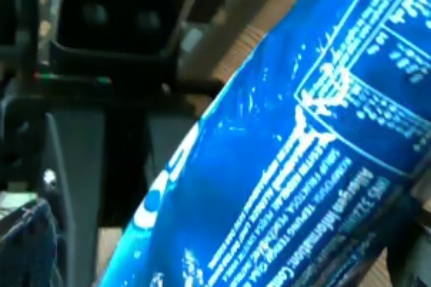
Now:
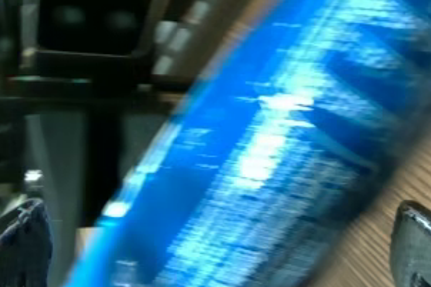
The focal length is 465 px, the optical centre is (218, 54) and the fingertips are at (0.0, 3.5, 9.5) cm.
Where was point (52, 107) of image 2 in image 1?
[72, 106]
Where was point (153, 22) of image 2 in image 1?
[179, 22]
